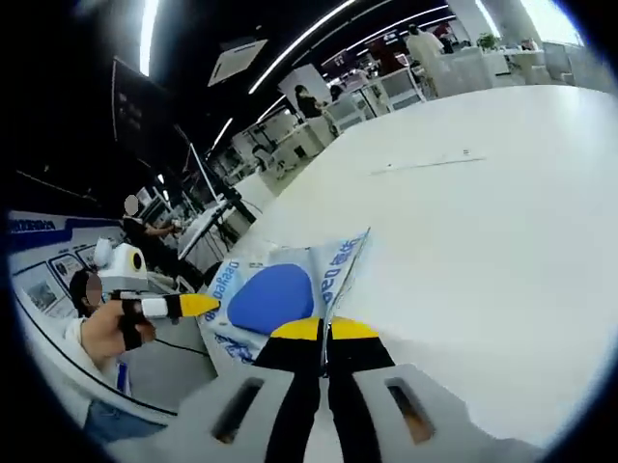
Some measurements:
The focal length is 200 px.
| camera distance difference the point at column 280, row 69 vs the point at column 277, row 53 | 0.8 m. |
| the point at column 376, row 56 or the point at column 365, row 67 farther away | The point at column 365, row 67. |
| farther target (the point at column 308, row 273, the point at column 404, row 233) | The point at column 404, row 233. |
